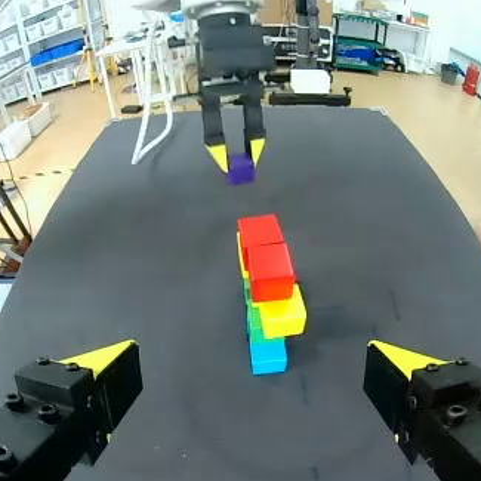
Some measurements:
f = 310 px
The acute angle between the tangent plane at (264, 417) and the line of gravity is 90 deg.
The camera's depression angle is 46 deg.
